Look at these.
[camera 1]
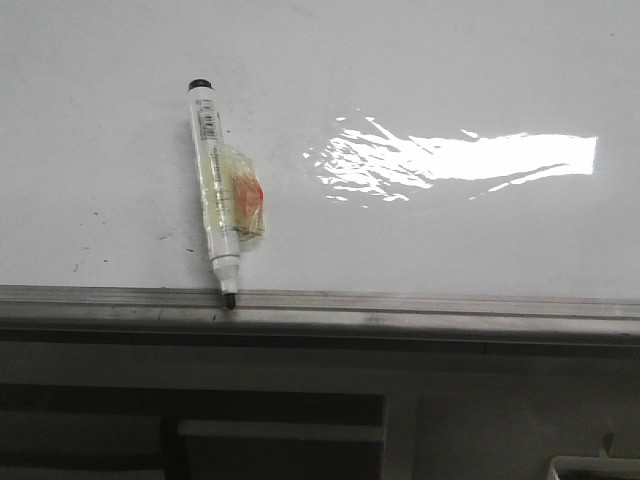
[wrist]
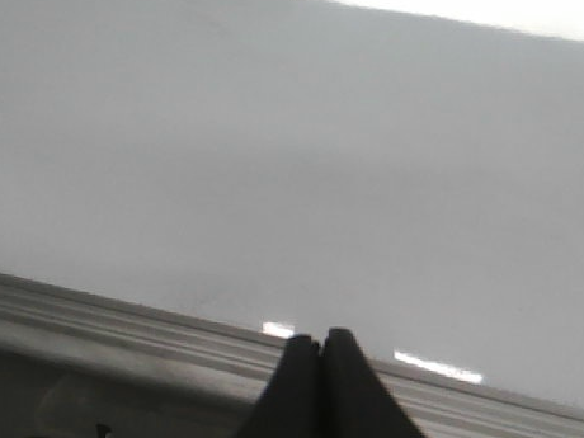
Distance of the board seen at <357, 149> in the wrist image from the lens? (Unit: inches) 7.2 inches
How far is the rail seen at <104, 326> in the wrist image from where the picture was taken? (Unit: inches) 7.2 inches
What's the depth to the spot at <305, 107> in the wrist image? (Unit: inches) 7.3 inches
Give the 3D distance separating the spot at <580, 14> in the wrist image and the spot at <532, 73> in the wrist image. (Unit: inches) 0.9 inches
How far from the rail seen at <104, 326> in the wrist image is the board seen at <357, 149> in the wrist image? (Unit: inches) 3.5 inches
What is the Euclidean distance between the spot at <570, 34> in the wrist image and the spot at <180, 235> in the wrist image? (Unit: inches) 5.1 inches
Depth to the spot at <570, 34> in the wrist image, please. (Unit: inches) 7.1 inches
